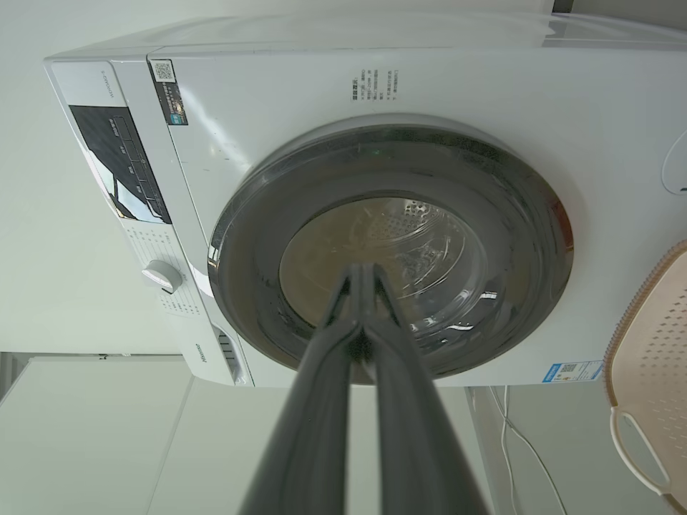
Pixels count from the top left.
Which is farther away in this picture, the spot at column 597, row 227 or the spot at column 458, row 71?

The spot at column 597, row 227 is further away.

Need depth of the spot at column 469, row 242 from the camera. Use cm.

That's 51.5 cm.

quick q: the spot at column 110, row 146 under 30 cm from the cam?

no

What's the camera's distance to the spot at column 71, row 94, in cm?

The camera is 39.0 cm from the spot at column 71, row 94.

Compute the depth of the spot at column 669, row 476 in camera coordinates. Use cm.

It's 41.1 cm away.

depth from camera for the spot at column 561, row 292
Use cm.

The camera is 48.5 cm from the spot at column 561, row 292.

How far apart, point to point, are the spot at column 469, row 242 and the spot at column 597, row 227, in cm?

approx 17.1 cm

